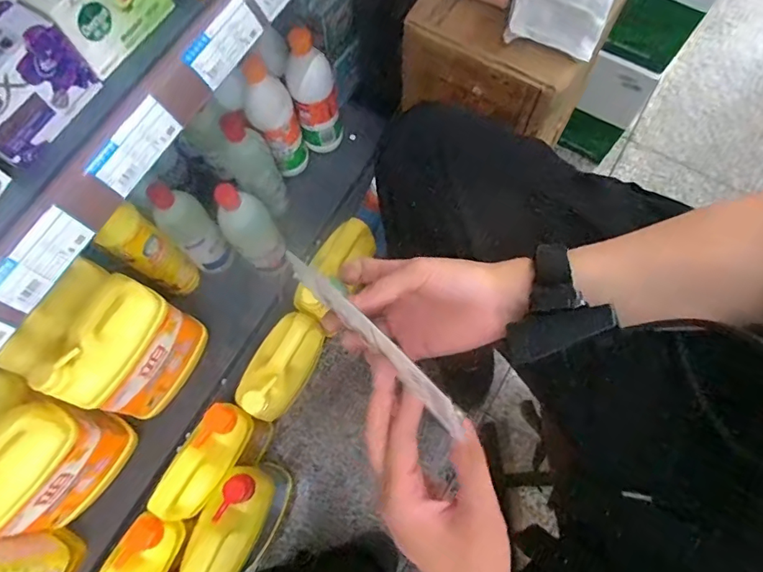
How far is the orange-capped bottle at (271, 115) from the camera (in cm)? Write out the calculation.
Edge pixels: (245, 59), (301, 172)
Actual size ~ 18.5 cm
Size in the image = sqrt((301 - 245)**2 + (172 - 59)**2) = 126 px
Focal length ~ 500 px
Depth = focal length * actual size / size in the image = 500 * 18.5 / 126 = 73.4 cm
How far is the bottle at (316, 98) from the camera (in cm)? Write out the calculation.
Edge pixels: (292, 27), (333, 150)
Actual size ~ 19.1 cm
Size in the image = sqrt((333 - 292)**2 + (150 - 27)**2) = 130 px
Depth = focal length * actual size / size in the image = 500 * 19.1 / 130 = 73.5 cm
